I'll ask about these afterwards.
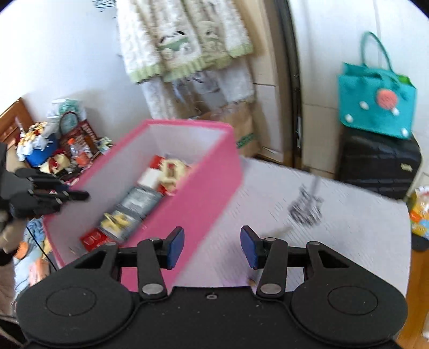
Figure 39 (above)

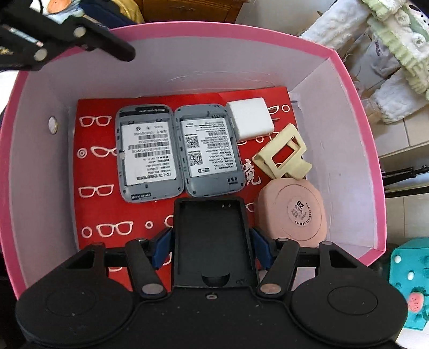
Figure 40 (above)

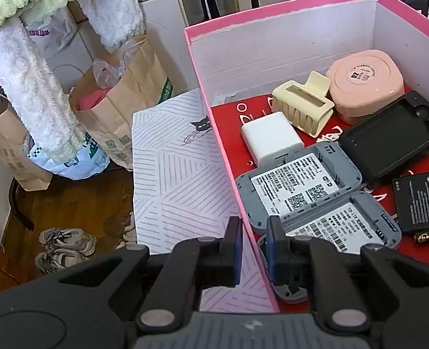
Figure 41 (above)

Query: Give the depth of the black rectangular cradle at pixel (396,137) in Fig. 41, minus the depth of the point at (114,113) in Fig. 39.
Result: -36.5 inches.
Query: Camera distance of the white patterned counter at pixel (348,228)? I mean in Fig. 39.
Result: ~9.2 inches.
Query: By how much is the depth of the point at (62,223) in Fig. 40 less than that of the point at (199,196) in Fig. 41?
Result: 5.4 inches.
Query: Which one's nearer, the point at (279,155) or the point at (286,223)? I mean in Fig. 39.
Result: The point at (286,223).
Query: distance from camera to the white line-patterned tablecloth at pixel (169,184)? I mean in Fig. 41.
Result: ~11.7 inches.
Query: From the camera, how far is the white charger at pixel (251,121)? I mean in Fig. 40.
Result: ~7.7 inches.
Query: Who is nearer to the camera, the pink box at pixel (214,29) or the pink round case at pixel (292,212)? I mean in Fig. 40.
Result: The pink box.
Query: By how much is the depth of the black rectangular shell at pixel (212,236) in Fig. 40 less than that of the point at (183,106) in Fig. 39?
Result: 46.5 inches.
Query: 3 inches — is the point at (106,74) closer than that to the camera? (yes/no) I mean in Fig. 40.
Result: No.
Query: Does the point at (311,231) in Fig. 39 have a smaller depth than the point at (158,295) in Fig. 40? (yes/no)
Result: No.
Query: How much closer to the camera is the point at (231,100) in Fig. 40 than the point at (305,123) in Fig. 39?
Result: 25.7 inches.
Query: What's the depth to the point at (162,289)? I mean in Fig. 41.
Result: ~2.8 inches.
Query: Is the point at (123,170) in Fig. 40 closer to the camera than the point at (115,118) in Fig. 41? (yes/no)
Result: Yes.
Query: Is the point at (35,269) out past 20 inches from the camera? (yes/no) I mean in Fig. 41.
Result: Yes.
